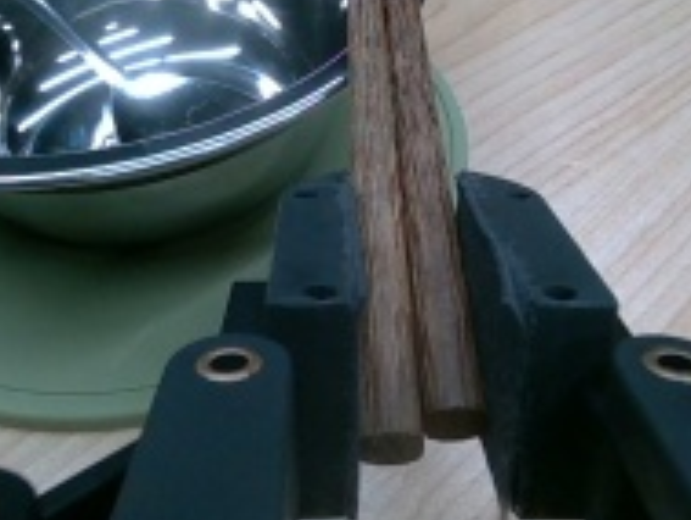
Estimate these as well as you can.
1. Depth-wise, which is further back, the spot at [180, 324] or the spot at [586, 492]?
The spot at [180, 324].
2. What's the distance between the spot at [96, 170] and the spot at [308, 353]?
Roughly 6.6 centimeters.
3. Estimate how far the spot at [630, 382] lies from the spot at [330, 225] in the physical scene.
Roughly 3.6 centimeters.
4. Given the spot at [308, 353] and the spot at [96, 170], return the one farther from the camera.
The spot at [96, 170].
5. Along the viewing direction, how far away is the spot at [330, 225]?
Roughly 9.0 centimeters.
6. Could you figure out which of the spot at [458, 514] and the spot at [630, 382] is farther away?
The spot at [458, 514].
